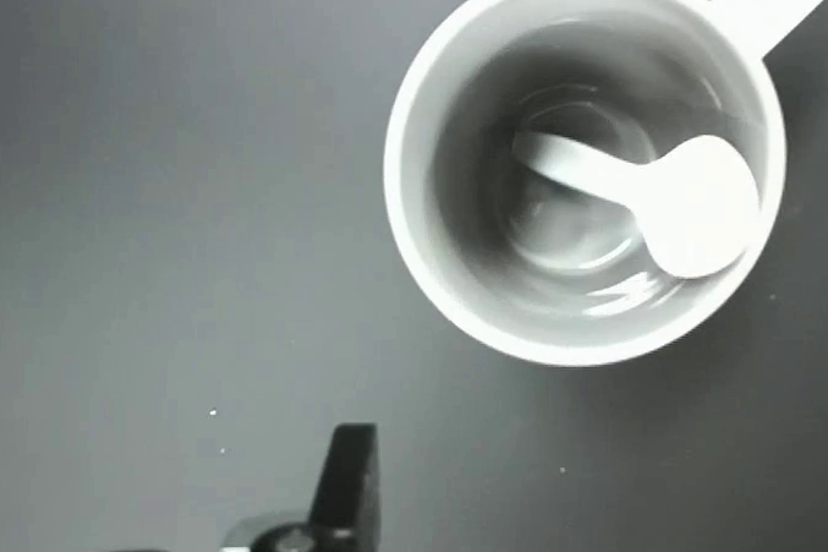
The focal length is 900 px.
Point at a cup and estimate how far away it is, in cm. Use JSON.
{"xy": [590, 52], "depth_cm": 23.9}
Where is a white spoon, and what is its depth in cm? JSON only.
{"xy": [687, 192], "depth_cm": 20.3}
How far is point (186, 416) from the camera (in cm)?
34.9
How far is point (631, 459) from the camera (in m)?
0.331
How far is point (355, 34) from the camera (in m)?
0.320
